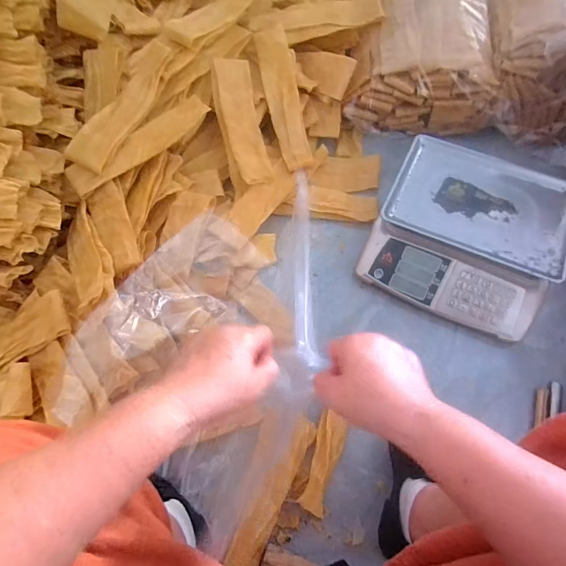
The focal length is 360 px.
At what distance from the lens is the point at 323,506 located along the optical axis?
1.993 feet

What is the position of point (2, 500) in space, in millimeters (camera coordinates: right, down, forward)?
(-158, 122, 204)

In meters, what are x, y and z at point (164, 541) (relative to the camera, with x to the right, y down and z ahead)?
(-0.101, 0.220, 0.309)

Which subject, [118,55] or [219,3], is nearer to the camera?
[118,55]

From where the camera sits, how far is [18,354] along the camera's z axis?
0.634m

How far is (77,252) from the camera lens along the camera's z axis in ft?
2.309

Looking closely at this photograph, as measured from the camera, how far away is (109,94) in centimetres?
80.1

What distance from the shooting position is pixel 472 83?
2.596 feet

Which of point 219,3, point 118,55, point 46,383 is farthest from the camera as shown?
point 219,3

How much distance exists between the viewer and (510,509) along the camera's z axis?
208mm

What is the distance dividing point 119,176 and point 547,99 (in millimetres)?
953

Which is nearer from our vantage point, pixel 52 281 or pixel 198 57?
pixel 52 281

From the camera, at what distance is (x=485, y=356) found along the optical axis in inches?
27.67

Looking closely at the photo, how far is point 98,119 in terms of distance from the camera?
75.0cm

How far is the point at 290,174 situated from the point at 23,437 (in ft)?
2.218

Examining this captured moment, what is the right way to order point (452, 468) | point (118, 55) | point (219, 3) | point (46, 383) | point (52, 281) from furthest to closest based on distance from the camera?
1. point (219, 3)
2. point (118, 55)
3. point (52, 281)
4. point (46, 383)
5. point (452, 468)

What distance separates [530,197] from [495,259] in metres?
0.169

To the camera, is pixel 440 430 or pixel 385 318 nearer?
pixel 440 430

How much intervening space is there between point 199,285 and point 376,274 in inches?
14.18

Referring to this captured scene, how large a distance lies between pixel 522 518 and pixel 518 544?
0.049ft

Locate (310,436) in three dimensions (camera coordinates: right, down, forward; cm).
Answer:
(4.8, 27.0, 63.7)

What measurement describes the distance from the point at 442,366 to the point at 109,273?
0.649m

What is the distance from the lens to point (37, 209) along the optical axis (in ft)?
2.202
